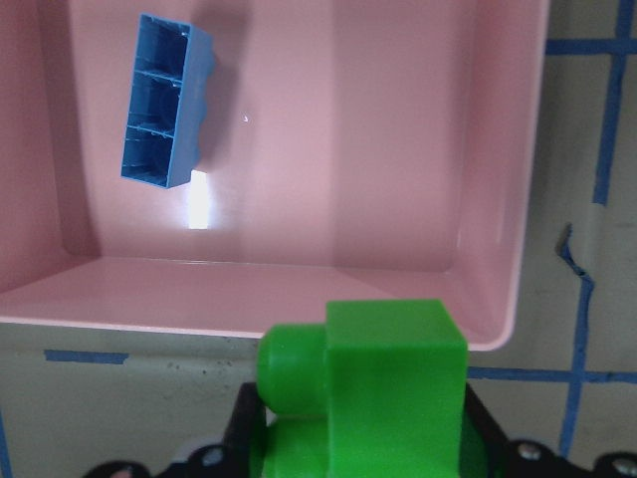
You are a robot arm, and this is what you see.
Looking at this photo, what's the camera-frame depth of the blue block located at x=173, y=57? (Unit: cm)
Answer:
29.3 cm
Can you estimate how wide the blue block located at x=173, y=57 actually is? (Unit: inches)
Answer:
1.9 in
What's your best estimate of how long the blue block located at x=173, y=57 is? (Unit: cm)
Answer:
9.6 cm
